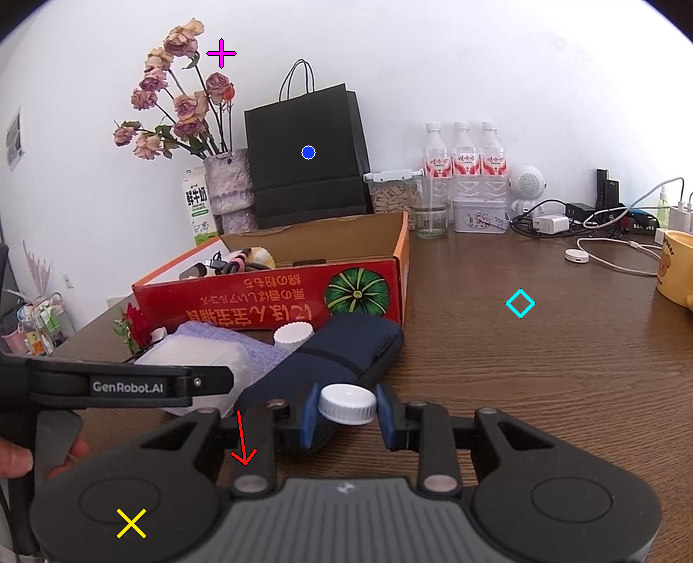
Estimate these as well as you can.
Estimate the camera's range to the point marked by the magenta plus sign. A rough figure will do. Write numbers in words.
six hundred twenty-two millimetres

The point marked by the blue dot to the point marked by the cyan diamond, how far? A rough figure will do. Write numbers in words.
five hundred twenty-two millimetres

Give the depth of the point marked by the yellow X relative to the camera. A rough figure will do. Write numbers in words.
thirty-seven millimetres

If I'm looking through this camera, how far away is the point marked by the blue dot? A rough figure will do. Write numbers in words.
six hundred seventeen millimetres

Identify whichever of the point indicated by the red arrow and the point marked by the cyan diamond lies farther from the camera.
the point marked by the cyan diamond

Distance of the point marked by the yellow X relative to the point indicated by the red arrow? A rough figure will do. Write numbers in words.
thirty millimetres

